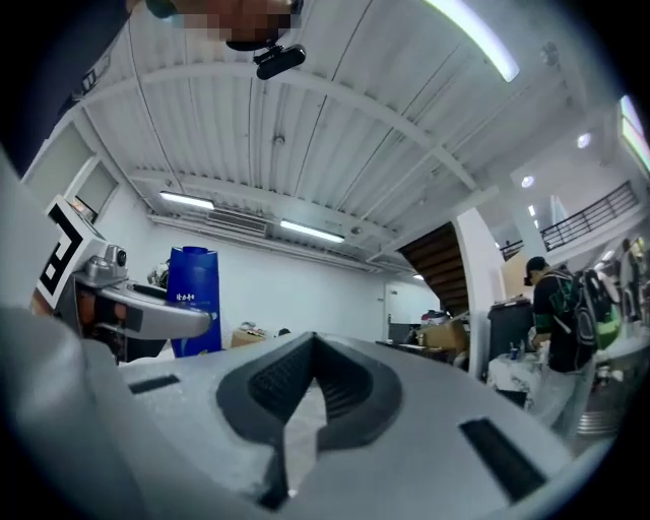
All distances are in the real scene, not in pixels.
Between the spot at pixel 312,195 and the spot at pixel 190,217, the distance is 285 cm.
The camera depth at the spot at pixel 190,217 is 283 cm.
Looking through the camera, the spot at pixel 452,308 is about 300 cm away.
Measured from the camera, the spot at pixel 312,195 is 230 cm away.
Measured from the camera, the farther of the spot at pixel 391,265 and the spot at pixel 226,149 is the spot at pixel 391,265.
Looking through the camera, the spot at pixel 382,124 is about 117 cm away.
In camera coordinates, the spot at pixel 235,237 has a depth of 297 cm.
